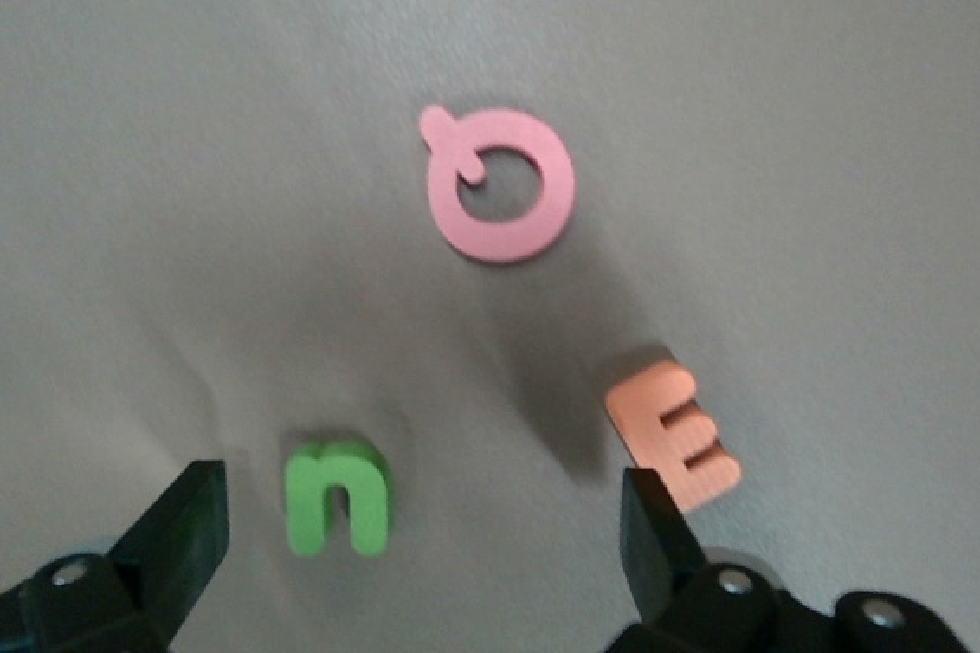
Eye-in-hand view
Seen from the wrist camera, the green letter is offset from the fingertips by 16 mm left.
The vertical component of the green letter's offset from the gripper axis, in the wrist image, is 13 mm up.
